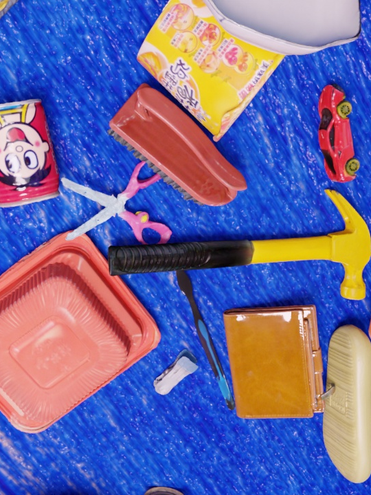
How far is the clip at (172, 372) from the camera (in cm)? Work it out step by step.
Edge pixels: (193, 355), (156, 392)
Real size parallel to the image plane ≈ 5.9 cm
Size in the image = √((193 - 156)² + (392 - 355)²) = 52 px
Focal length ≈ 630 px
Depth = focal length × real size / size in the image = 630 × 5.9 / 52 = 71.5 cm
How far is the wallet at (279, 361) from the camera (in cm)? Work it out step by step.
Edge pixels: (273, 307), (273, 418)
Real size parallel to the image plane ≈ 12.7 cm
Size in the image = 418 - 307 = 111 px
Depth = focal length × real size / size in the image = 630 × 12.7 / 111 = 72.1 cm
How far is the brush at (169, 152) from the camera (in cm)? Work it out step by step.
Edge pixels: (123, 104), (235, 198)
Real size parallel to the image plane ≈ 14.7 cm
Size in the image = √((235 - 123)² + (198 - 104)²) = 146 px
Depth = focal length × real size / size in the image = 630 × 14.7 / 146 = 63.4 cm
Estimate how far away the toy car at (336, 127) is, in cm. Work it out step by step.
Edge pixels: (329, 84), (343, 182)
Real size parallel to the image plane ≈ 10.9 cm
Size in the image = √((343 - 329)² + (182 - 84)²) = 99 px
Depth = focal length × real size / size in the image = 630 × 10.9 / 99 = 69.4 cm
